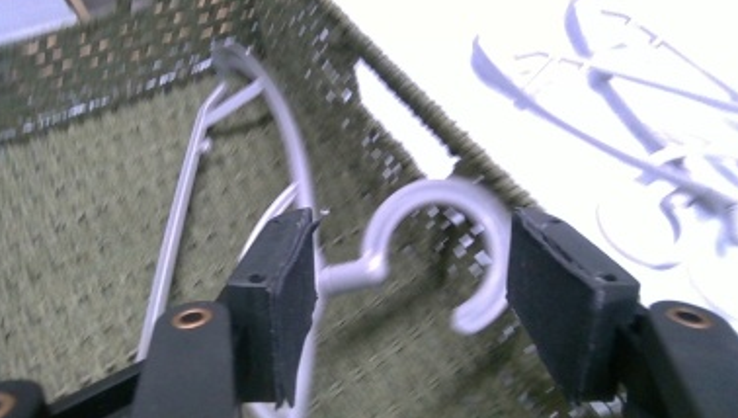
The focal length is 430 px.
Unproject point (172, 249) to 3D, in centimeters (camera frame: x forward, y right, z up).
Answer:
(24.8, -11.5, -2.4)

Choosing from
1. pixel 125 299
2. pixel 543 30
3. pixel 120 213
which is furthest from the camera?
pixel 543 30

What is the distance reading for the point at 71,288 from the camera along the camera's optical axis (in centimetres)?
23.6

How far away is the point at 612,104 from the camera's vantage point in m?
0.345

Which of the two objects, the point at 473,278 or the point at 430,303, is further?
the point at 430,303

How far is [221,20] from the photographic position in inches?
12.31

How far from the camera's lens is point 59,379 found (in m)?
0.212

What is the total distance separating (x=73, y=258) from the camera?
246 mm

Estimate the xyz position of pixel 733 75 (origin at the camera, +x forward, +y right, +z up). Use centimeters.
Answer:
(37.3, 32.2, 11.8)

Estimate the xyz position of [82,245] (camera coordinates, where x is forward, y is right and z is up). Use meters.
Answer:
(0.250, -0.170, -0.022)

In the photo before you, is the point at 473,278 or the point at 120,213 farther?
the point at 120,213

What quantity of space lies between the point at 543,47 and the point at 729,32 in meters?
0.193

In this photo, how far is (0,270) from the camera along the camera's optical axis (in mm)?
240

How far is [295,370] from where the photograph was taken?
0.084 meters

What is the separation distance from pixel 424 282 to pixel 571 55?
26.4 cm

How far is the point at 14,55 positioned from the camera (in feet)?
0.845

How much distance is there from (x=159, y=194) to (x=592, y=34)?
0.397m

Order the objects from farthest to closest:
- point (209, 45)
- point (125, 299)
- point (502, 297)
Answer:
point (209, 45) > point (125, 299) > point (502, 297)

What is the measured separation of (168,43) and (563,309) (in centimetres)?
32.0

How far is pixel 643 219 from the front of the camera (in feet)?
0.939

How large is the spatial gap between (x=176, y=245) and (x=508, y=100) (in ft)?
0.878

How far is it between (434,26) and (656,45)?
20.7cm
